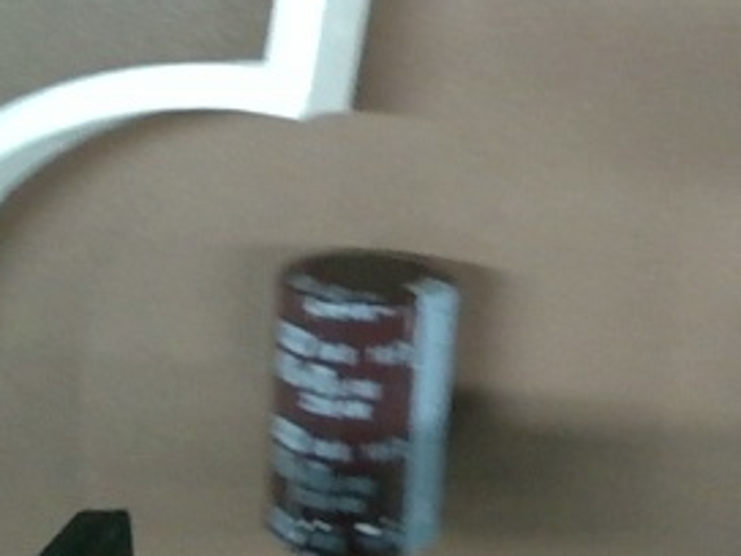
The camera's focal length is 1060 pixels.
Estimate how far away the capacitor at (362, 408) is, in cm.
17.5
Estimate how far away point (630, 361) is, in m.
0.191
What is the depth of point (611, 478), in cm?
19.6
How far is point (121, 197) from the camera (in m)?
0.194
